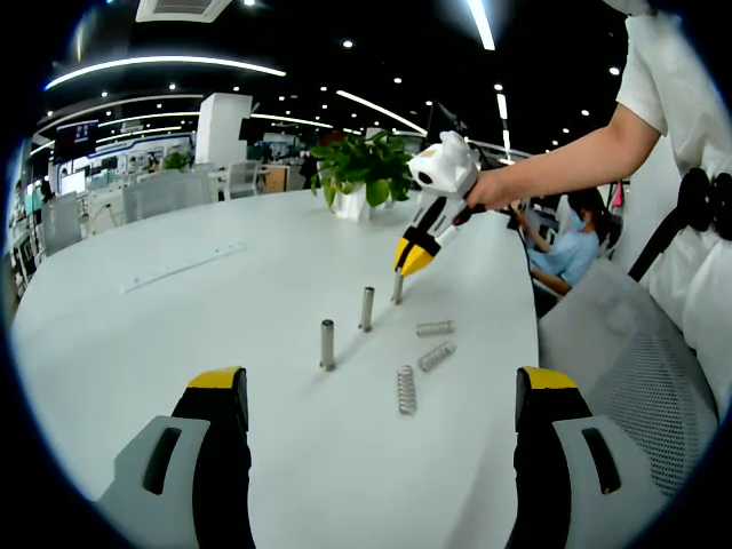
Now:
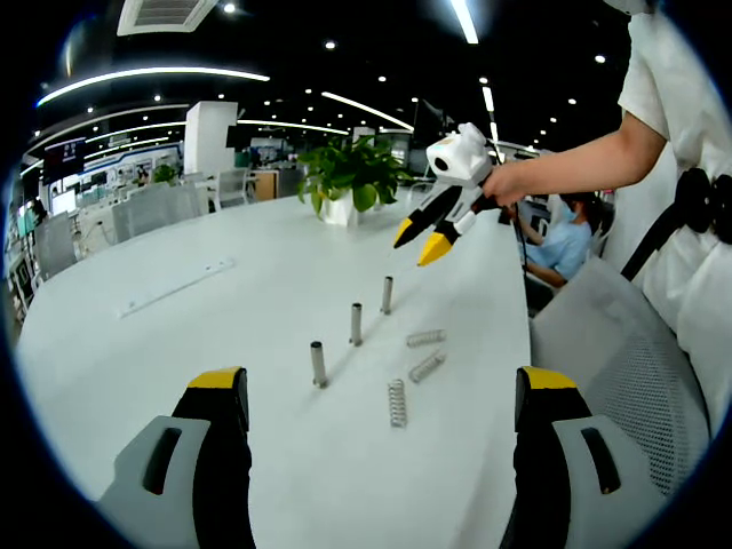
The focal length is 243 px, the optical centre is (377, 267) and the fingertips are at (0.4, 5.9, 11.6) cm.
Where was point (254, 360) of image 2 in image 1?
[258, 344]
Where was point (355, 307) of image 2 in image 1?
[367, 290]
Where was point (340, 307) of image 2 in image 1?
[349, 294]
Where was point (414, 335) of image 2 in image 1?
[424, 325]
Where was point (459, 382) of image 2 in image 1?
[466, 374]
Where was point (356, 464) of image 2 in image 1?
[360, 451]
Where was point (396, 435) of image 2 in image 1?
[402, 422]
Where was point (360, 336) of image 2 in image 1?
[370, 322]
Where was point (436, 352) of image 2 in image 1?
[445, 342]
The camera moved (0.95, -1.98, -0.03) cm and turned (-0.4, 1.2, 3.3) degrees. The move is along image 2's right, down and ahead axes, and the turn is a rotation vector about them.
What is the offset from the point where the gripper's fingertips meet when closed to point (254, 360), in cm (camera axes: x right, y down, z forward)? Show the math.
In image 1: (258, 344)
Lens distortion: too large to triangulate
Depth ≈ 24.3 cm
Right of the camera ≈ -14.4 cm
Down from the camera ≈ 10.9 cm
Offset = (right, down, depth) - fingertips = (-14.4, 10.9, 24.3) - (0.4, 5.9, 11.6) = (-14.8, 5.0, 12.7) cm
Between the fingers? no
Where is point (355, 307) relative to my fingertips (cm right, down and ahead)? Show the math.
In image 1: (367, 290)
Lens distortion: small
Without the rotation = (367, 290) rotated by (0.4, -1.2, -3.3) degrees = (363, 289)
Shift in y = 289 - 307 = -18 px
Pixels from centre = 289 - 267 = 22 px
Depth = (focal length * move down - pixels from centre * move ahead) / shift = (243 * (-1.98) - 22 * (-0.03)) / (-18) = (-481.14 - (-0.66)) / (-18) = -480.48 / (-18) = 26.7 cm
Right of the camera = (x - centre x) * depth / focal length = (355 - 377) * 26.7 / 243 = -2.4 cm
Down from the camera = (y - centre y) * depth / focal length = (307 - 267) * 26.7 / 243 = 4.4 cm
Offset = (right, down, depth) - fingertips = (-2.4, 4.4, 26.7) - (0.4, 5.9, 11.6) = (-2.8, -1.5, 15.1) cm
Between the fingers? no
